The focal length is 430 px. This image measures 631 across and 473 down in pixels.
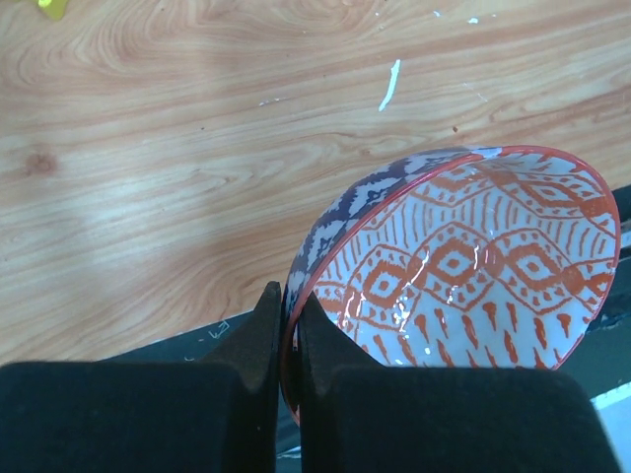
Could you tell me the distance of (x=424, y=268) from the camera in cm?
17.9

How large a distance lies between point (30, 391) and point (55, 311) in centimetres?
23.5

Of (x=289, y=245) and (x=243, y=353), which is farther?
(x=289, y=245)

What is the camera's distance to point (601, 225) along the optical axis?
14.1 centimetres

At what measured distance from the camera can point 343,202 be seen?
12.7 centimetres

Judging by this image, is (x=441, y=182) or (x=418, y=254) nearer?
(x=441, y=182)

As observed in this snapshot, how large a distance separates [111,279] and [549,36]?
0.322 metres

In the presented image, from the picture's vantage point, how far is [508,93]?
29.1 cm

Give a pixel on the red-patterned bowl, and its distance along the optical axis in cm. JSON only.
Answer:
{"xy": [467, 261], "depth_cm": 17.7}

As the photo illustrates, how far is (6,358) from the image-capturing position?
0.225 metres

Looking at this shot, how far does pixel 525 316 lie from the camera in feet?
0.552

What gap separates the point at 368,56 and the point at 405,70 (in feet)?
0.085

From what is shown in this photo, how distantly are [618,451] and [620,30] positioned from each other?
31.8cm

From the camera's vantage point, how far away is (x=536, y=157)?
0.124m

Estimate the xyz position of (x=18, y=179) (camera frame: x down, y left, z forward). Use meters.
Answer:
(-0.030, 0.160, 0.218)

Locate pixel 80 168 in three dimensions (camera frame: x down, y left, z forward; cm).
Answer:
(-3.7, 12.9, 22.6)

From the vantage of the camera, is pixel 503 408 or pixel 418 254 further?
pixel 418 254

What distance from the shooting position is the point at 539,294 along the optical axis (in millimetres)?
164
